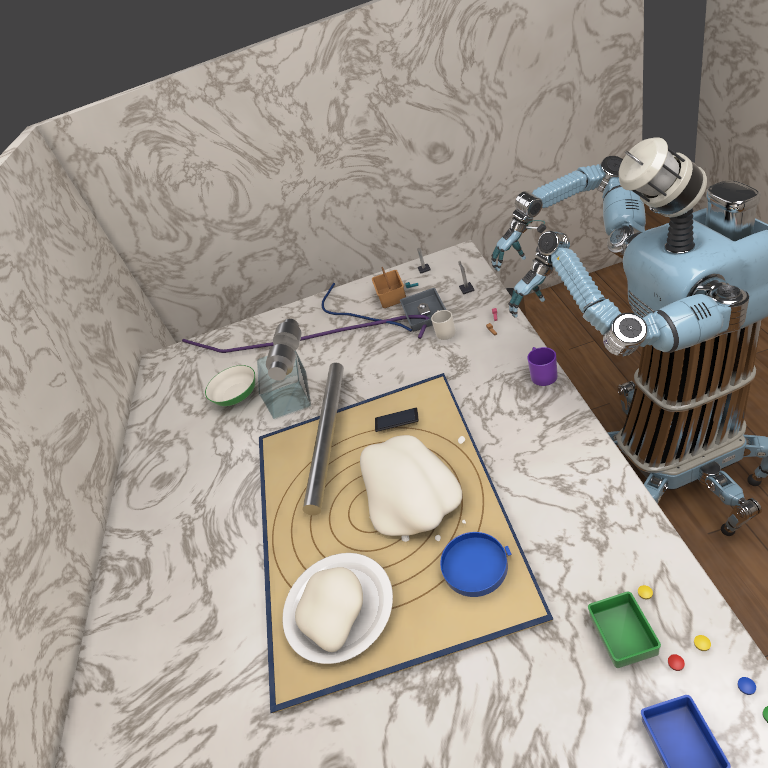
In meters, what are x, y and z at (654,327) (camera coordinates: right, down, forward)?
(0.699, -0.146, 1.530)

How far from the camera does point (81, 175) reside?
8.807 feet

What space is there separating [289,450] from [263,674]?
74.2 centimetres

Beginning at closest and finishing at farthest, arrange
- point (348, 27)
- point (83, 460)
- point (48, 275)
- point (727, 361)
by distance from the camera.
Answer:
point (727, 361) < point (83, 460) < point (48, 275) < point (348, 27)

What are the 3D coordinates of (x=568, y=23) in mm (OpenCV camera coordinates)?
(835, -1632, 2681)

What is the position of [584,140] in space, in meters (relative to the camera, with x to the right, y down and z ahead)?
(1.028, -1.249, 3.038)

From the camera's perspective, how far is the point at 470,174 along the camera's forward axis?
303.4 centimetres

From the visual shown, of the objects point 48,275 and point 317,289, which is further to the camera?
point 317,289

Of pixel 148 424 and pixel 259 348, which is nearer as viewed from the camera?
pixel 148 424

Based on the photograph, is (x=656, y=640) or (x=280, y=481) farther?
(x=280, y=481)

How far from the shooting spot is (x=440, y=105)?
279.5 centimetres

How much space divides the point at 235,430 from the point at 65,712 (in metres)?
0.987

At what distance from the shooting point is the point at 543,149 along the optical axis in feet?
9.926

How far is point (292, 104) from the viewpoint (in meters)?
2.670

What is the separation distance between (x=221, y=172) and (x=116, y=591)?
190.7cm

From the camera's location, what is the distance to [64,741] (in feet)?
4.908

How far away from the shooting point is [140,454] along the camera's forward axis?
225.1 cm

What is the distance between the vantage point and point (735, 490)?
2.030 m

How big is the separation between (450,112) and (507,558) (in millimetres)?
2176

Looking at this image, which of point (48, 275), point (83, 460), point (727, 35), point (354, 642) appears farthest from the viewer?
point (727, 35)

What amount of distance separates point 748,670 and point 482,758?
22.52 inches

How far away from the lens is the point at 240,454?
2098 mm

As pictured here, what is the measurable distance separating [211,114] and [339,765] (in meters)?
2.522
